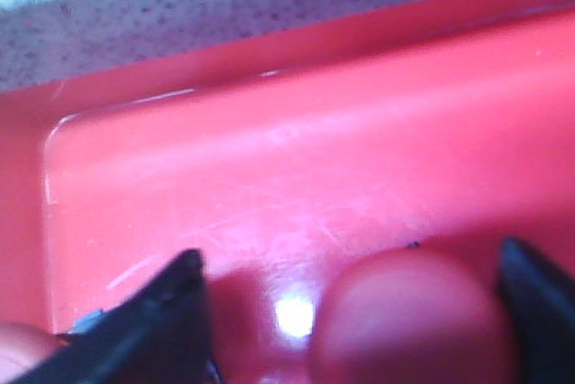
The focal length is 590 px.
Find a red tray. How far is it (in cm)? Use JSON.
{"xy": [389, 140], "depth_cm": 19.0}
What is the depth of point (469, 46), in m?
0.191
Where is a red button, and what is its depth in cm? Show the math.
Location: (413, 343)
Edges: (311, 339), (514, 339)
Size in pixels = 514 - 311 = 203 px
Actual size ≈ 3.6 cm
Distance from the camera = focal length * actual size / size in pixels = 590 * 3.6 / 203 = 10.5 cm
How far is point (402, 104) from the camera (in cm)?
19.1
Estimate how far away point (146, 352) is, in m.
0.095
